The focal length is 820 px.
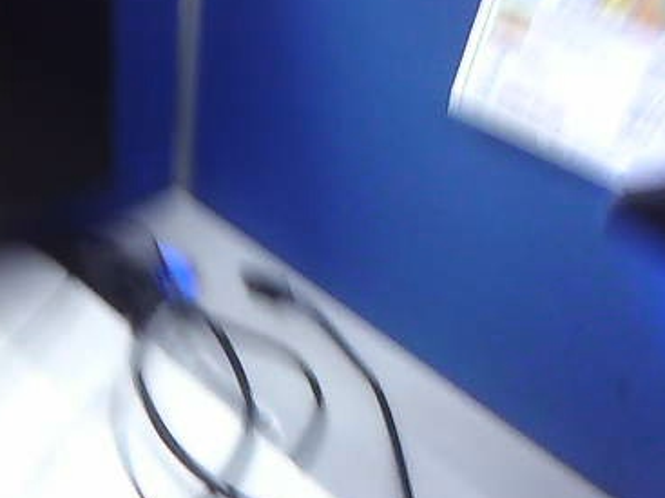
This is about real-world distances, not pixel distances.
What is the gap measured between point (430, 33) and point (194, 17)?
0.809ft

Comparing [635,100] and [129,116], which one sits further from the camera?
[129,116]

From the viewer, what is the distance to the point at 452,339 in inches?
26.80

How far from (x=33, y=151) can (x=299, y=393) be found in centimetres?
30.5

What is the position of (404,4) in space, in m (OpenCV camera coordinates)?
(0.050, -0.168, 0.564)

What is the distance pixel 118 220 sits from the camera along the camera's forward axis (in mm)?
789

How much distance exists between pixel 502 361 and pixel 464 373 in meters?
0.04

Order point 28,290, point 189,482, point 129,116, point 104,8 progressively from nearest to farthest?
point 104,8
point 189,482
point 28,290
point 129,116

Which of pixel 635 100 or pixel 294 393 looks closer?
pixel 635 100

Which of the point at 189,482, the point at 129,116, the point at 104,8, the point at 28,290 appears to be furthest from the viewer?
the point at 129,116

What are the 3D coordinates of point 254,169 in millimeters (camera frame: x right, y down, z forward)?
(-72, -74, 753)

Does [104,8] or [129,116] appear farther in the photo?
[129,116]

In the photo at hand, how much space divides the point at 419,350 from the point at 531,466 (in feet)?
0.41

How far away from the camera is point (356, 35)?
60.3 centimetres

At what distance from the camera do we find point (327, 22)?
616mm

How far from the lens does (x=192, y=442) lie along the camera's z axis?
0.55m

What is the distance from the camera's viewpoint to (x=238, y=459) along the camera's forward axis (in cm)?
54.1

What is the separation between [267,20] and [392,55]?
0.12 meters

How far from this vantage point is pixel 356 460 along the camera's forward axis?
629 mm

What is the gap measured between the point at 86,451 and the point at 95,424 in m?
0.02

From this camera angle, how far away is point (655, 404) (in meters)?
0.58

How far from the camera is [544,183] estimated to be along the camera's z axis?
1.828 feet

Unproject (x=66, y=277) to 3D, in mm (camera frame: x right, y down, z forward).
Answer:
(-210, 23, 637)
